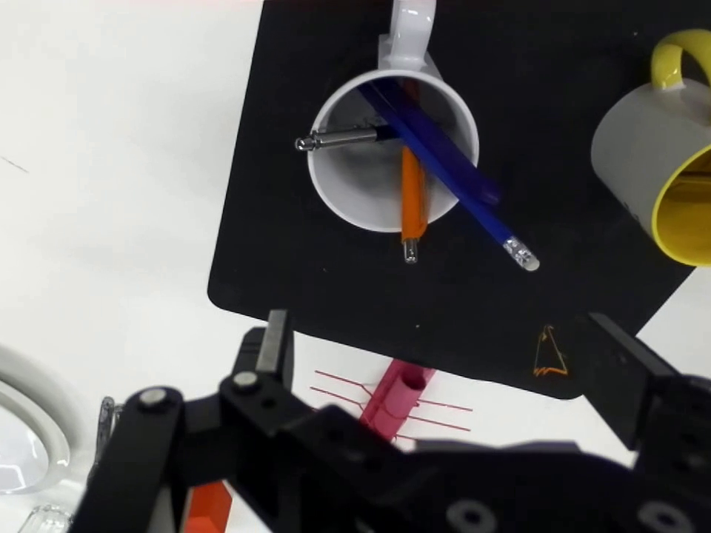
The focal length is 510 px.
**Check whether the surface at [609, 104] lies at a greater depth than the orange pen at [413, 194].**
yes

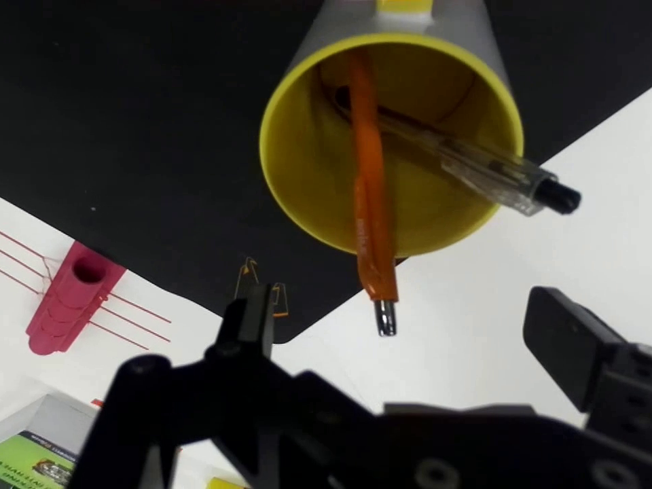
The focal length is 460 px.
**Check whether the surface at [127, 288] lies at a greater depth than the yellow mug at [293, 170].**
yes

